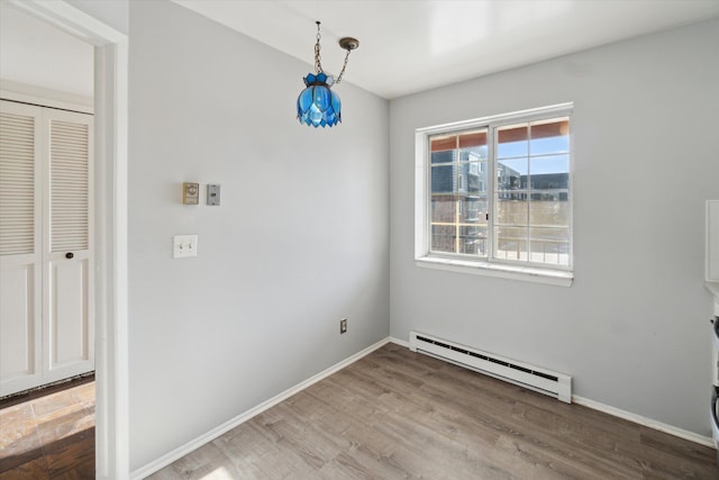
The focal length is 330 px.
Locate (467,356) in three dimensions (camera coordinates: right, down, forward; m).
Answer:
(0.95, 1.03, 2.90)

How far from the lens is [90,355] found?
9.42 feet

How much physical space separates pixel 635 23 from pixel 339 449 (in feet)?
10.1

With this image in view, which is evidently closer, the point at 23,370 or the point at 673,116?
the point at 673,116

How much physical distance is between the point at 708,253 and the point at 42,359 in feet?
15.4

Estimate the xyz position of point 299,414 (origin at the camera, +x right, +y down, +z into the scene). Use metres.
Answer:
(-0.41, 1.20, 2.27)

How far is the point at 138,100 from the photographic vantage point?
5.48ft

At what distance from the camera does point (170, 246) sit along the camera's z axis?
182 centimetres

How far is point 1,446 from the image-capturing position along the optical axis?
1.94m

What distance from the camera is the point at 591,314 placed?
7.71 feet

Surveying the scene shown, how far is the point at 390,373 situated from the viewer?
2844 mm

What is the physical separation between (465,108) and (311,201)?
1.58 m

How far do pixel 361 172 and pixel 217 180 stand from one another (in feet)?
4.64

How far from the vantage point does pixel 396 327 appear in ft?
11.4

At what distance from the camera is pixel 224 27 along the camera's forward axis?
2.02 meters

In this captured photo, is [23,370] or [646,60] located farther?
[23,370]

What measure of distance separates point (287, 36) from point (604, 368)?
10.2 feet

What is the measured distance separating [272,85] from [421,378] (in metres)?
2.54

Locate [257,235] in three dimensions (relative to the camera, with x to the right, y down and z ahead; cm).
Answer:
(-69, -3, 225)

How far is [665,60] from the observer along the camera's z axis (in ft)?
6.72
